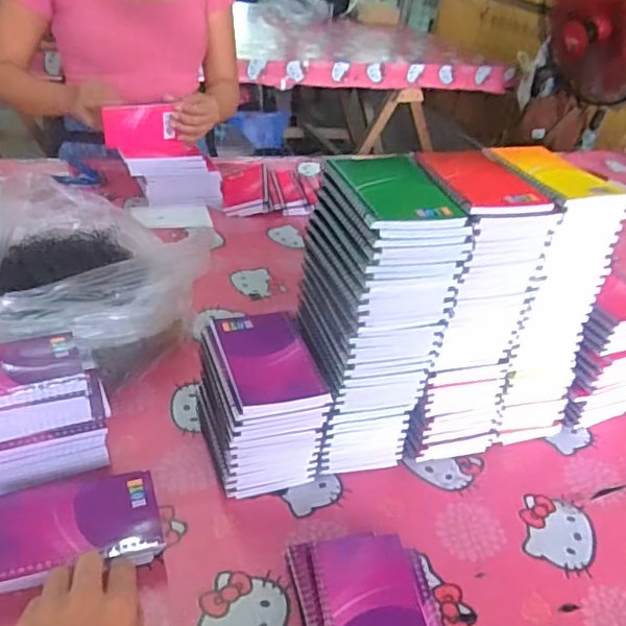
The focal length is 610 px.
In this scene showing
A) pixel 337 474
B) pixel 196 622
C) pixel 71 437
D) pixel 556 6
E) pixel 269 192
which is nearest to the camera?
pixel 196 622

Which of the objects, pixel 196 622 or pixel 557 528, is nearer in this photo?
pixel 196 622

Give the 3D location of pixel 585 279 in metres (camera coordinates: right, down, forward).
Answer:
(0.272, -0.034, 0.611)

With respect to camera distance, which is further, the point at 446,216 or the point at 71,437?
the point at 71,437

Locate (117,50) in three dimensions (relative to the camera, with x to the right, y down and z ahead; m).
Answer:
(-0.379, -0.508, 1.187)

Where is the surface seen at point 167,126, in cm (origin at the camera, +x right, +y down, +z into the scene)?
(-25.2, -32.2, 106.0)

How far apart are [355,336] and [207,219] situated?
0.623 m

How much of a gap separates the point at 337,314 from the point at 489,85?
2457 millimetres

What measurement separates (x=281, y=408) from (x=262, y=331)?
0.347 feet

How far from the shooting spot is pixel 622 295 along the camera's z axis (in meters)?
0.721

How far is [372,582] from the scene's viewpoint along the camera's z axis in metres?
0.496

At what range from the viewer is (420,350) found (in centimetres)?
55.0

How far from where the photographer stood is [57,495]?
20.35 inches

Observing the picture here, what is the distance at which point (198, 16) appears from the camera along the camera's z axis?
1.239m

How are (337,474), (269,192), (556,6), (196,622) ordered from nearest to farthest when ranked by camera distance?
(196,622) → (337,474) → (269,192) → (556,6)

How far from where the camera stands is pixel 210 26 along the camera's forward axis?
1264 mm

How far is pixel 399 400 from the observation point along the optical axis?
588 mm

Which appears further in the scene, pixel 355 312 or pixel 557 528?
pixel 557 528

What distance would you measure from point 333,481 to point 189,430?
16.3 centimetres

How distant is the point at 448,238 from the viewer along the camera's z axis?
0.493 metres

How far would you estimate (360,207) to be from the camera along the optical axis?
489mm

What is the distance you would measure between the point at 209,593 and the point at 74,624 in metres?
0.127

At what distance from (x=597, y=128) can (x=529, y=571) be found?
7.108ft
